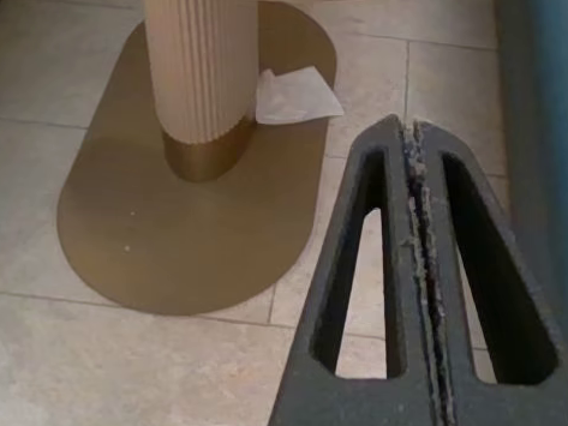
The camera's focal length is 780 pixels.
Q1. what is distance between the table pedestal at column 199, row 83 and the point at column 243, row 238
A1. 234 mm.

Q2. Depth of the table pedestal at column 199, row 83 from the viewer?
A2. 1049 mm.

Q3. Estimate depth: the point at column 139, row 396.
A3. 997 mm.

